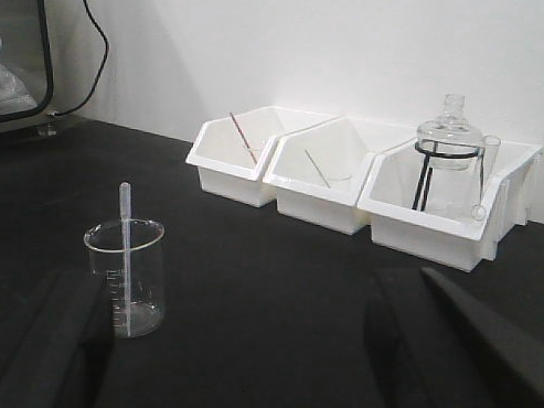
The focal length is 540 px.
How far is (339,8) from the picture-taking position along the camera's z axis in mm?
884

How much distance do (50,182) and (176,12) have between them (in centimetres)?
43.2

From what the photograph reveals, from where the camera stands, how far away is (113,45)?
4.043 feet

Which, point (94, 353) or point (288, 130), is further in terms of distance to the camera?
point (288, 130)

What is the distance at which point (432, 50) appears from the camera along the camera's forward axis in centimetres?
82.2

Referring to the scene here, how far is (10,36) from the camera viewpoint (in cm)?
111.2

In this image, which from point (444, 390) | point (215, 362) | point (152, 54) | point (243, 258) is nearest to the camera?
point (444, 390)

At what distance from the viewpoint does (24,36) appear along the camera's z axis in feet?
3.702

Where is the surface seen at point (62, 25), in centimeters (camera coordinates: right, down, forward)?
(-52.9, -45.1, 132.3)

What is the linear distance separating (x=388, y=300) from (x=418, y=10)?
79.8cm

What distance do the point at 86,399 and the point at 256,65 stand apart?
971 mm

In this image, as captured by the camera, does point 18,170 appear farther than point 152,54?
No

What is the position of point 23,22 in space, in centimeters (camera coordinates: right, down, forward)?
(-53.2, -38.9, 111.8)

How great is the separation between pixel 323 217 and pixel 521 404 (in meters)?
0.719

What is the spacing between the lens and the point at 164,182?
0.955 m

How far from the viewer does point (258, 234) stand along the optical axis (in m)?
0.780

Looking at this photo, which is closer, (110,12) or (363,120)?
(363,120)

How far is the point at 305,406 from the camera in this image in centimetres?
46.9

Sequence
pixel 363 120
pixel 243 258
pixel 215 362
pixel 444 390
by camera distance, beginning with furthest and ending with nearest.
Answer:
pixel 363 120, pixel 243 258, pixel 215 362, pixel 444 390

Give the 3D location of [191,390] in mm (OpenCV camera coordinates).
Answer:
(-71, 163, 485)

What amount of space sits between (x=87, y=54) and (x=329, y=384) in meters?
1.084

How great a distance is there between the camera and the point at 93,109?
1355 mm

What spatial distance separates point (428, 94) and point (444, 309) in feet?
2.624
